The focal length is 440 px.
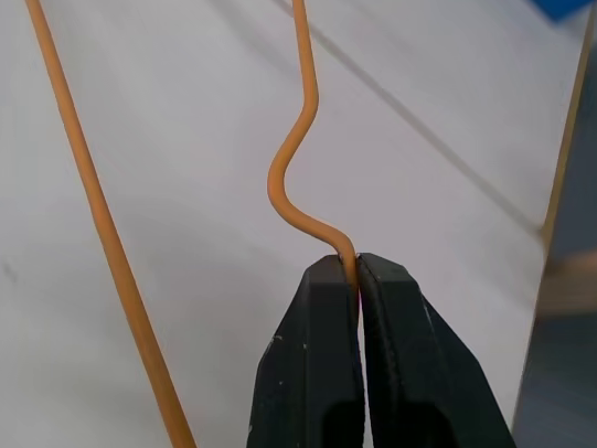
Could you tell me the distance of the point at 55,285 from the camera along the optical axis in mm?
144

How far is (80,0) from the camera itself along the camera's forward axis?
0.18 m

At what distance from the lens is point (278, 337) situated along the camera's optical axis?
0.238 feet

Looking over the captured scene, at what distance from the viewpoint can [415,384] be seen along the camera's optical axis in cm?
6.0

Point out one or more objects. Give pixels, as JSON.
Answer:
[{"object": "wire", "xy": [276, 179]}]

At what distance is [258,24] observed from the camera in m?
0.23

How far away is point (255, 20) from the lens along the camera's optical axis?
0.23 m

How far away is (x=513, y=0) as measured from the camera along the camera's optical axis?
1.347 feet

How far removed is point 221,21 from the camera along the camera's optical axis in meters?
0.22

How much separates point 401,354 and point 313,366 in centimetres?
1.3

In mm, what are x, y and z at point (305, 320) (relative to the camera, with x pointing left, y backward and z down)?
(-1, -71, 16)

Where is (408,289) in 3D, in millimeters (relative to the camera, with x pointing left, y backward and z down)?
(-20, -77, 12)
